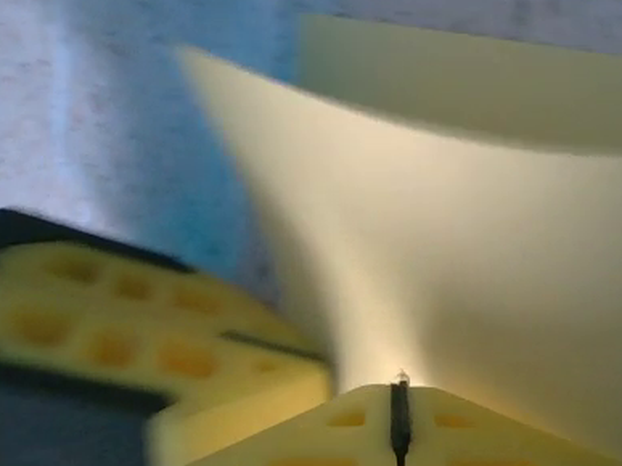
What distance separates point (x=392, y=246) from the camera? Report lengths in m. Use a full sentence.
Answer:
In camera coordinates, point (x=392, y=246) has a depth of 0.085 m.
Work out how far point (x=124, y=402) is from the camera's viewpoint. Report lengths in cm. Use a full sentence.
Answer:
The distance between the lens and point (x=124, y=402) is 9.6 cm.
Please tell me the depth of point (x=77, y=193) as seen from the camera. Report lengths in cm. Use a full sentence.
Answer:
Point (x=77, y=193) sits 20.7 cm from the camera.
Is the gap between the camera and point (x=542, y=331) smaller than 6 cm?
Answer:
nope
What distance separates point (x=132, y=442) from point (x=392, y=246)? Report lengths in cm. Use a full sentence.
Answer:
A straight line from point (x=132, y=442) to point (x=392, y=246) would be 4.7 cm long.
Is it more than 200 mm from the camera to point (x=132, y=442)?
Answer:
nope
